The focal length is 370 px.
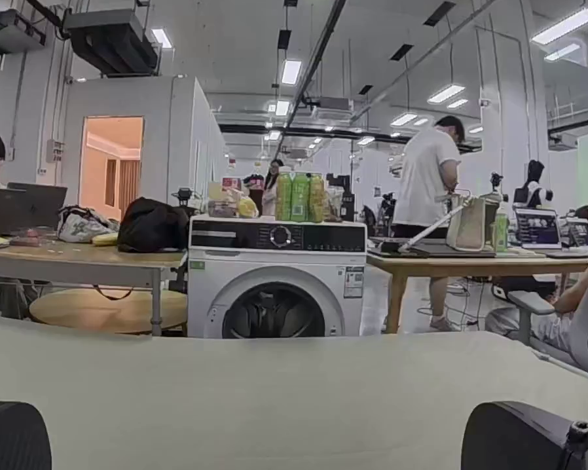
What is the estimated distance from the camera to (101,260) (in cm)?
91.0

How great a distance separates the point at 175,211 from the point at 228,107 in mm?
7251

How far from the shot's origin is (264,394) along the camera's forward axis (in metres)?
0.597

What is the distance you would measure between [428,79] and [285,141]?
3.583 meters

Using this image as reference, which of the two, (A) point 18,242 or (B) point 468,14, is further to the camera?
(B) point 468,14

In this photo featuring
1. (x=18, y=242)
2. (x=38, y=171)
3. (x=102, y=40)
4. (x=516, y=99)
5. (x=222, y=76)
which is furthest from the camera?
(x=222, y=76)

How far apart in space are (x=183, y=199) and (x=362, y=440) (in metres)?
2.217

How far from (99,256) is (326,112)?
775.3cm

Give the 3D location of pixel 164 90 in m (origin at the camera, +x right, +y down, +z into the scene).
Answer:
(-2.151, -2.448, 5.719)

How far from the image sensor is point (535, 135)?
5.550 m

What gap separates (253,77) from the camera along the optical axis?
773.8 centimetres

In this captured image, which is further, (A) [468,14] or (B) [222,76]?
(B) [222,76]

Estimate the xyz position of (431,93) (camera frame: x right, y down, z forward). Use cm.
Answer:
(316.5, -315.3, 774.8)

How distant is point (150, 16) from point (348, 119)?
4.850 m

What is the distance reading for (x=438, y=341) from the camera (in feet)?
2.977

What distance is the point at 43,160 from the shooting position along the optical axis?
4.979 meters

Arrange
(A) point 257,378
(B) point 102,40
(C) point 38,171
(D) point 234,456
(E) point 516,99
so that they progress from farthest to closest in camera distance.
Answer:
(E) point 516,99, (C) point 38,171, (B) point 102,40, (A) point 257,378, (D) point 234,456

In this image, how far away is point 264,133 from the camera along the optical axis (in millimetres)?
7613

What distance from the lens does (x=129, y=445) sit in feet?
1.305

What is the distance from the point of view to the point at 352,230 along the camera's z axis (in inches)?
48.13

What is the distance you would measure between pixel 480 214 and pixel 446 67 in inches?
282.93

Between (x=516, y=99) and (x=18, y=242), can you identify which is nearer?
(x=18, y=242)

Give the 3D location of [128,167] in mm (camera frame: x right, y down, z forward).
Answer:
(-2932, -1193, 6092)
